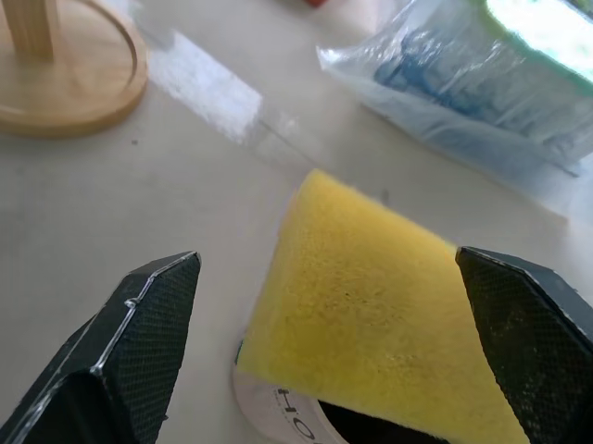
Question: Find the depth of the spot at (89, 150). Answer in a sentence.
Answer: That's 8.4 in.

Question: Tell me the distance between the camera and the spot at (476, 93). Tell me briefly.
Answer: Depth: 11.0 in.

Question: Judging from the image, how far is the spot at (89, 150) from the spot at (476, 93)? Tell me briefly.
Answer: ~10.8 in

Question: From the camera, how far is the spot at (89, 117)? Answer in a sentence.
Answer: I'd estimate 8.4 in.

